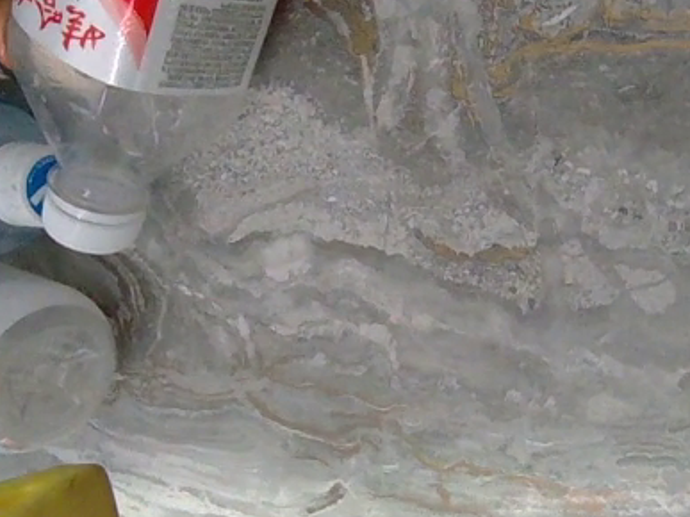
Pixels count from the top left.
[request] Which is closest to the camera between pixel column 651, row 136 and pixel column 77, row 200? Use a full sentence.
[reply] Of pixel column 651, row 136 and pixel column 77, row 200, the lower depth value goes to pixel column 651, row 136.
[request] Is pixel column 239, row 377 farther from the camera than pixel column 639, row 339, or is it the other way around? Use a full sentence.
[reply] Measured from the camera, the farther of pixel column 239, row 377 and pixel column 639, row 339 is pixel column 239, row 377.
[request] Please report the distance between the lens and pixel column 459, row 339. Answer in metres. Use a full sentence.
[reply] The camera sees pixel column 459, row 339 at a depth of 0.216 m.
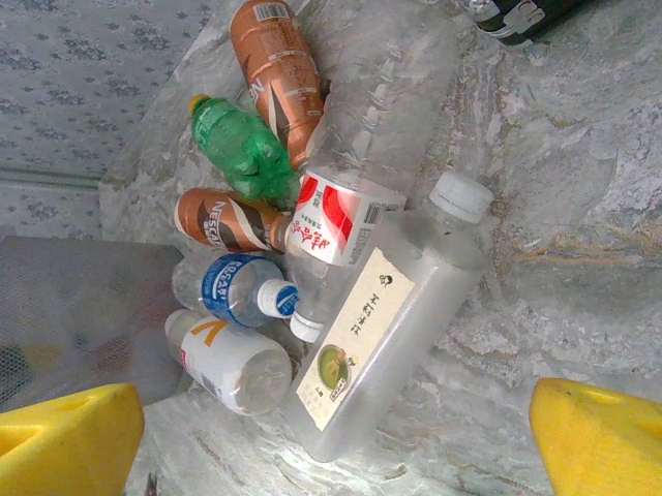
[request] Which is closest to the camera between pixel column 134, row 89 and pixel column 159, row 40? Use a full sentence.
[reply] Of pixel column 134, row 89 and pixel column 159, row 40, the lower depth value goes to pixel column 159, row 40.
[request] Please report the distance between the lens and pixel column 505, row 208. Answer in metres. Use a full sentence.
[reply] The camera sees pixel column 505, row 208 at a depth of 0.233 m.
